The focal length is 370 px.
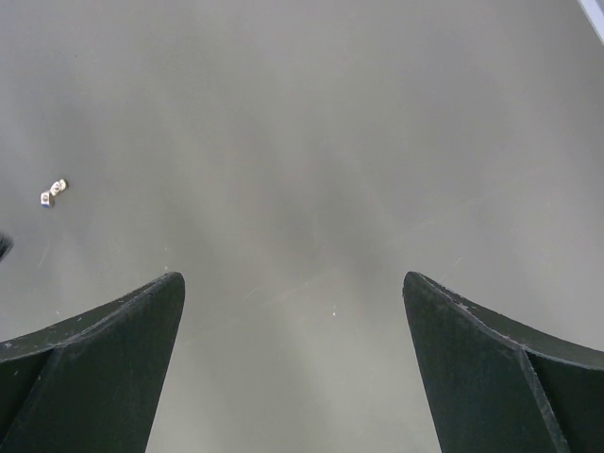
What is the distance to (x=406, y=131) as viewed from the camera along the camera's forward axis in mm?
260

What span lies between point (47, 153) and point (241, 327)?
0.716ft

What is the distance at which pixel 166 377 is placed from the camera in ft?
0.980

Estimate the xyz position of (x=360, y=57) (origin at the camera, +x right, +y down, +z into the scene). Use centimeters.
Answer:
(4.2, -12.3, 26.3)

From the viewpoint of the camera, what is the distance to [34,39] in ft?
0.999

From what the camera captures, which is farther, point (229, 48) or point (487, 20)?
point (229, 48)

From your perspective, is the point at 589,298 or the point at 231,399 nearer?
the point at 589,298

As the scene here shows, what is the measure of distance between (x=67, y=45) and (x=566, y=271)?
0.416 meters

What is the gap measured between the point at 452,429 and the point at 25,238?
1.165 ft

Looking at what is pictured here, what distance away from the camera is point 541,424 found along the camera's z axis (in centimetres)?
6.4

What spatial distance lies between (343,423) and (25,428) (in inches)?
9.89

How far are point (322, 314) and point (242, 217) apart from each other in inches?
3.74

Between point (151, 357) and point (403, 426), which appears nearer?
point (151, 357)

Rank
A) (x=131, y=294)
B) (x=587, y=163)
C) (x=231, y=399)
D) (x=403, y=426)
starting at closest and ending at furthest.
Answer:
(x=131, y=294)
(x=587, y=163)
(x=403, y=426)
(x=231, y=399)

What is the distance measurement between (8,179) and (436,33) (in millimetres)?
364

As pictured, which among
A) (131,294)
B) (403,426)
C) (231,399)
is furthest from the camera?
(231,399)

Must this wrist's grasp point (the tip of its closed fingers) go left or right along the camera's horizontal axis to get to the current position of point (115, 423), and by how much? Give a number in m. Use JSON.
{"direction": "left", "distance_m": 0.045}

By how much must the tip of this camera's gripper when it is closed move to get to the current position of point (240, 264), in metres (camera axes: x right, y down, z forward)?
(-0.044, 0.007, 0.136)

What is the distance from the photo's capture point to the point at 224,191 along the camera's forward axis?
0.932 feet

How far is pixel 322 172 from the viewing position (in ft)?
0.890

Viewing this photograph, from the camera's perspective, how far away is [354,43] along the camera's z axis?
26.3cm

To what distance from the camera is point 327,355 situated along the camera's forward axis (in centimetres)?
27.7

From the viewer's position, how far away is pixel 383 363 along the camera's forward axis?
0.270m

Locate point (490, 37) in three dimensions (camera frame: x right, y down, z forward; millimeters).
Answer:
(128, -131, 248)

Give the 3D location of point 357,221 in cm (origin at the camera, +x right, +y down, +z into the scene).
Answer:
(4.0, -0.6, 26.9)

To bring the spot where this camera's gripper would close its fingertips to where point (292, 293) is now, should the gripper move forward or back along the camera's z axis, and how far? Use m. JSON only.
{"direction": "forward", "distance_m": 0.130}

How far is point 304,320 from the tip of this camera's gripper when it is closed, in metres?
0.138
